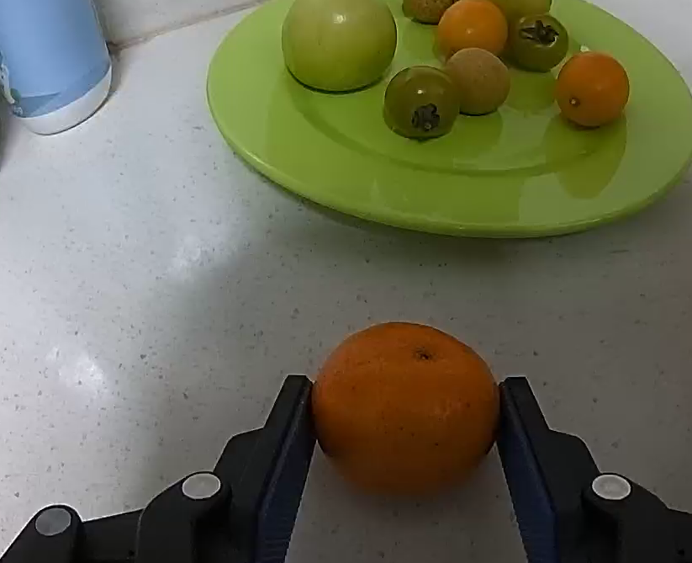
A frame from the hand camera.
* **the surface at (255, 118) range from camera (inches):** 7.3
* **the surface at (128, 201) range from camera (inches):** 7.5
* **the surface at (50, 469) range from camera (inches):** 5.0
